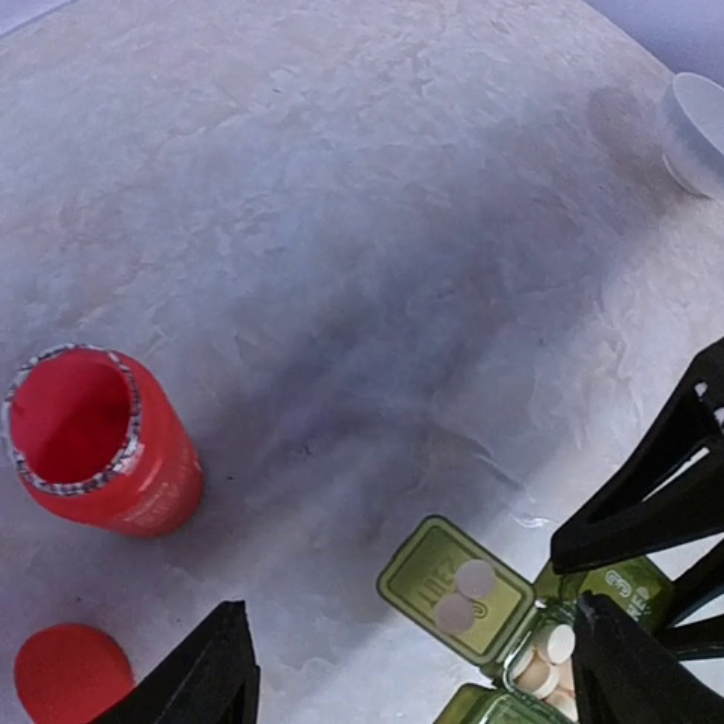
Is the white bowl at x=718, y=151 beyond where the jaws end up after a 13 centimeters advance along their pointing direction? Reply YES or NO.
YES
Is the red cap beyond where the jaws end up after a 5 centimeters advance along their pointing direction? Reply YES or NO.
NO
Is the red bottle at x=98, y=444 beyond where the jaws end up after a 10 centimeters advance along their pointing direction? Reply YES or NO.
NO
